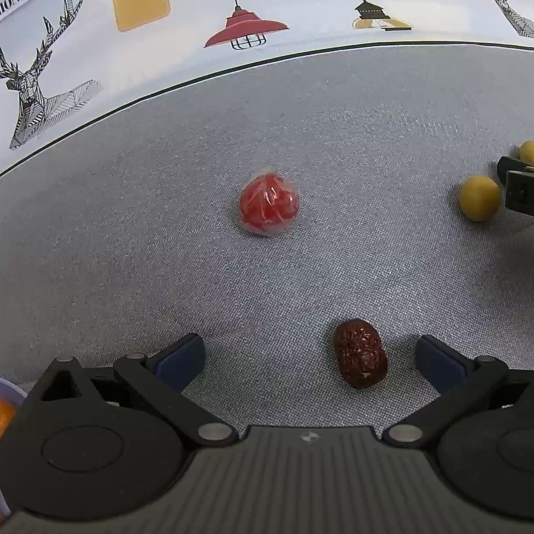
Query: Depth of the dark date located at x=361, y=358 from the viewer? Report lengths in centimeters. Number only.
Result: 13
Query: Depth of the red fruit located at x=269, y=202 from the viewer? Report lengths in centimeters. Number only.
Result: 15
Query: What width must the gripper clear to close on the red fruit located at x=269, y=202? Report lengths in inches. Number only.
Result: 1
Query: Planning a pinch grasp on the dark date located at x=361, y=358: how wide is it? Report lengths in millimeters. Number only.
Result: 20
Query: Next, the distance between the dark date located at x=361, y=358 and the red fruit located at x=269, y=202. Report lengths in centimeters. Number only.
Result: 8
